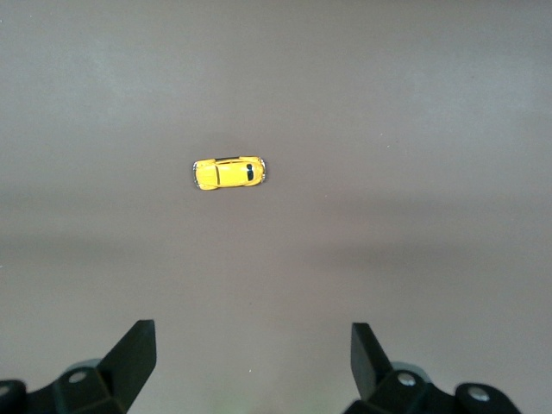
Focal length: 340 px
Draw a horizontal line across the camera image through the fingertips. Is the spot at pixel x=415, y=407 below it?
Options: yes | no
yes
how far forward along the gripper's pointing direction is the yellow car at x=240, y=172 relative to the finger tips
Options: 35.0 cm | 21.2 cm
35.0 cm
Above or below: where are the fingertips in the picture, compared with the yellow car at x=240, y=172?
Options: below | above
below
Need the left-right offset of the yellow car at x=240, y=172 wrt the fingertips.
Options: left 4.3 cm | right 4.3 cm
left 4.3 cm
